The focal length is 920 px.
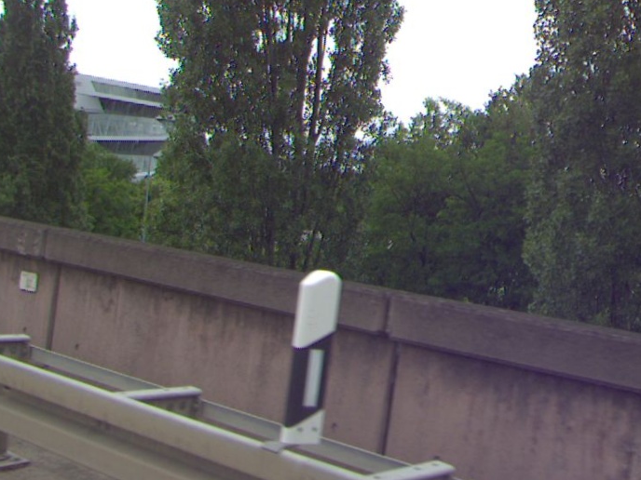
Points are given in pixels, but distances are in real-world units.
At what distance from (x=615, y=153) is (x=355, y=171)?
1052cm

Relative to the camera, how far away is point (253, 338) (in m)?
5.22

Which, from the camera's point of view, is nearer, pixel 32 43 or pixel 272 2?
pixel 272 2

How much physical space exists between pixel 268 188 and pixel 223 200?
100 cm

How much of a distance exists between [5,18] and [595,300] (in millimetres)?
50981

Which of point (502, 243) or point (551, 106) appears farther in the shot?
point (502, 243)

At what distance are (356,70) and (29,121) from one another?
3822cm

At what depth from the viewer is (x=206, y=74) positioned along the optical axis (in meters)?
21.6

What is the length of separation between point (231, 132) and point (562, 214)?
10.0m

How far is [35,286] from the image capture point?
6877 millimetres

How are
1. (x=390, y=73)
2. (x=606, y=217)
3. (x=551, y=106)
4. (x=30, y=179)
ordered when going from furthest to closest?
(x=30, y=179) > (x=390, y=73) > (x=551, y=106) > (x=606, y=217)

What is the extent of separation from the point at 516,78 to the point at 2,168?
35.7m

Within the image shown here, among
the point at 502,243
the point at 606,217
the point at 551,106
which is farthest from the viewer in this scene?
the point at 502,243

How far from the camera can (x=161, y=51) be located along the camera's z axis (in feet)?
80.2

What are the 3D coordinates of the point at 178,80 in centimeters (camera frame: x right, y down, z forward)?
(-330, -374, 2374)

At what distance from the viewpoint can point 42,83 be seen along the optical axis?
58662 millimetres

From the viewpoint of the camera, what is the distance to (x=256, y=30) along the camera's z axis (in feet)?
70.0

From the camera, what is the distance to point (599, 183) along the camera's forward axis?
46.7ft

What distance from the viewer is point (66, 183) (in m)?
59.0

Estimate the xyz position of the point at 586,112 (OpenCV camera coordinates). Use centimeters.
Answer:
(391, -184, 1321)

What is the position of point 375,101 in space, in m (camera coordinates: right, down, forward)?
(1.46, -3.44, 24.12)

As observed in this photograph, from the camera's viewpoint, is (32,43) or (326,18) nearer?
(326,18)

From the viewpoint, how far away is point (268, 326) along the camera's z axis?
203 inches
